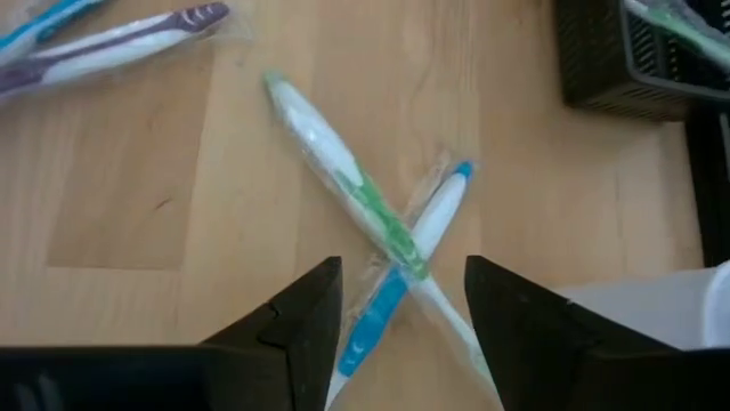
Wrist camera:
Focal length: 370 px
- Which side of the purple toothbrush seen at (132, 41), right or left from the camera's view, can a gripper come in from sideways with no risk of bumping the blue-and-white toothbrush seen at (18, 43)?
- right
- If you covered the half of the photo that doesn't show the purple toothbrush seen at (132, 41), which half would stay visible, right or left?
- left
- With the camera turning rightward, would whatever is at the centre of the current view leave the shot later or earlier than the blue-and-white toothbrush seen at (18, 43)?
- later
